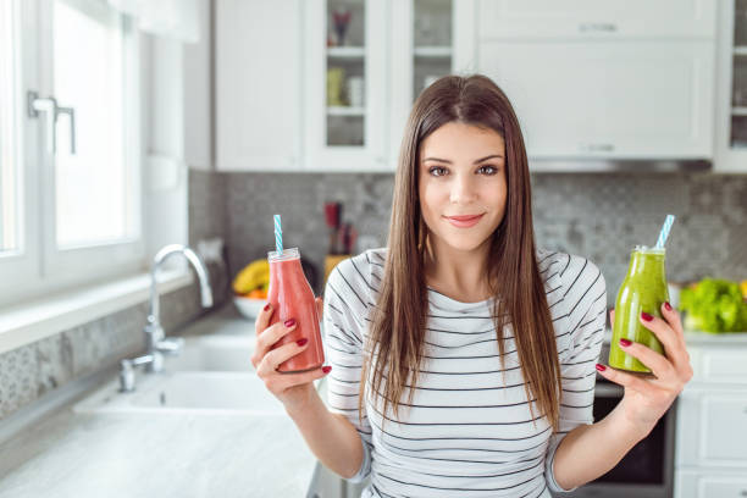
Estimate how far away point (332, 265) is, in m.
2.540
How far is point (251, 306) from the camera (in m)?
2.320
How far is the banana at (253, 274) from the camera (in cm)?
237.5
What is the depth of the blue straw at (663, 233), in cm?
81.6
